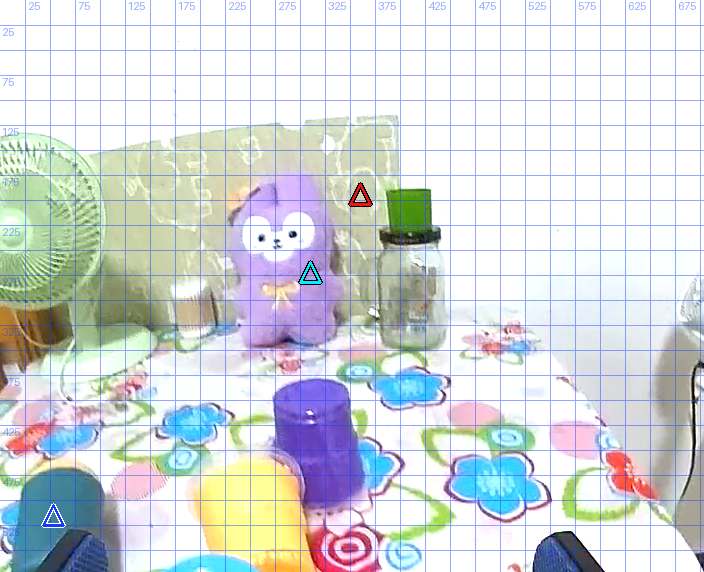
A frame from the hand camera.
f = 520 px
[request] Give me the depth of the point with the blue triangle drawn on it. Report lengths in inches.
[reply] 10.2 in
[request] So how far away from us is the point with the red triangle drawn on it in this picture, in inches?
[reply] 27.8 in
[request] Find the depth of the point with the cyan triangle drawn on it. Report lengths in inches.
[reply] 25.1 in
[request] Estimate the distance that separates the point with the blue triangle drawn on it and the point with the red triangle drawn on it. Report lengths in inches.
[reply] 21.9 in
